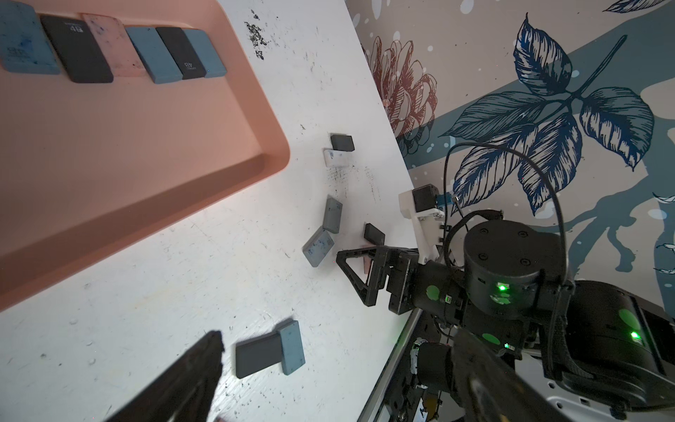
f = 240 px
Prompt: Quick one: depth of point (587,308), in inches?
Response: 7.9 in

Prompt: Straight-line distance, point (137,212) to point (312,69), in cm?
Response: 31.6 cm

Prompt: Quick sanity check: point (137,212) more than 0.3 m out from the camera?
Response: no

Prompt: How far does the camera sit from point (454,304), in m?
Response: 0.249 m

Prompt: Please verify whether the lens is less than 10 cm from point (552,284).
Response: no

